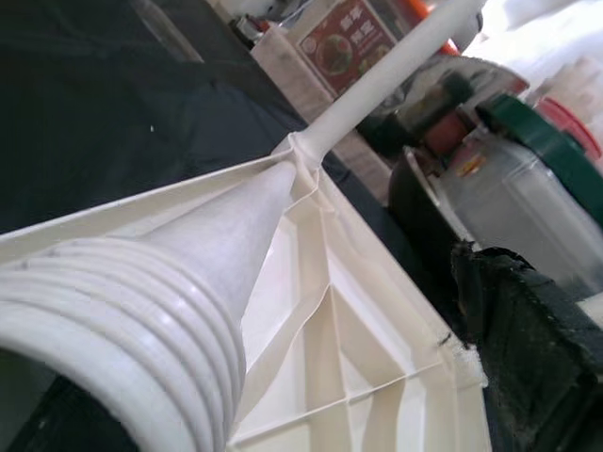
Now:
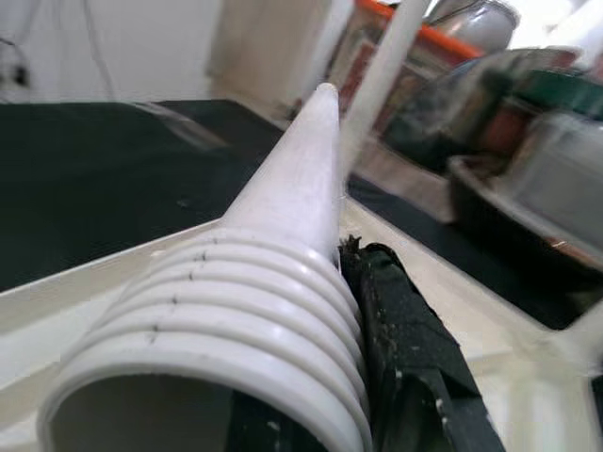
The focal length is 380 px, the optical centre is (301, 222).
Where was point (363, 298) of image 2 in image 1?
on the gripper
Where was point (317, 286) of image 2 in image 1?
moved
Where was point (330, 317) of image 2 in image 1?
moved
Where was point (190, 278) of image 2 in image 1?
moved
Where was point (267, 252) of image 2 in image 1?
moved
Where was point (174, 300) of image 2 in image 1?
moved
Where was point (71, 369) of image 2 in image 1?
on the gripper
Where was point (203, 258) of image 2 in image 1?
moved
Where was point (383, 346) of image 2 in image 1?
on the gripper
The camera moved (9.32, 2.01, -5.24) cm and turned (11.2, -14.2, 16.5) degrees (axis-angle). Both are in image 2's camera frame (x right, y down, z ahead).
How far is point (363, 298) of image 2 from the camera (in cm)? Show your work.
In image 1: it moves with the camera, so can't triangulate
Depth ~ 7.5 cm
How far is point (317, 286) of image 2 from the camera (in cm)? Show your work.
In image 1: it moved, so can't triangulate
Depth ~ 6.8 cm
